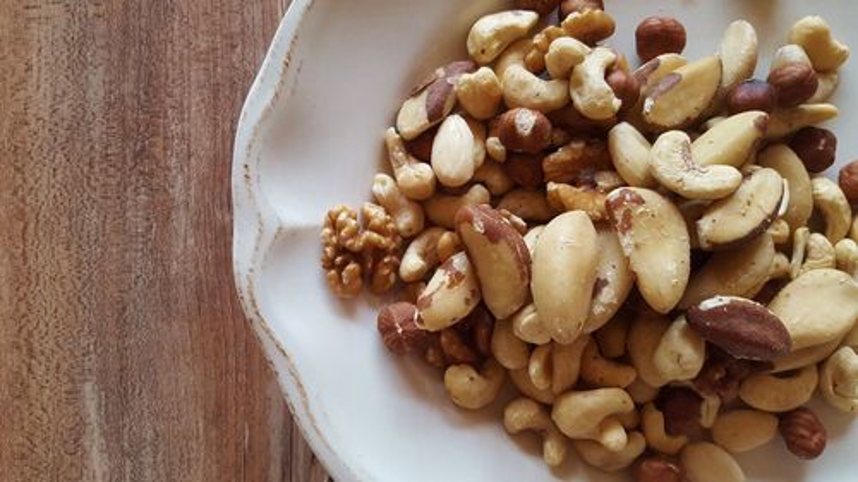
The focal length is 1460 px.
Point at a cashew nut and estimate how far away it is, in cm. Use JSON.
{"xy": [688, 170], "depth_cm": 41.2}
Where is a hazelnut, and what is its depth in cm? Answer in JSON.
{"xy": [752, 96], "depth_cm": 42.9}
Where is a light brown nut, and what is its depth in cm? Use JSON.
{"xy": [565, 275], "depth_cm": 40.8}
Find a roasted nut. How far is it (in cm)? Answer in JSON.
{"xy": [652, 244], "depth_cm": 41.0}
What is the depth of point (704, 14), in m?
0.453
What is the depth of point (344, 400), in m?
0.433
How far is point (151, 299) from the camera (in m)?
0.484
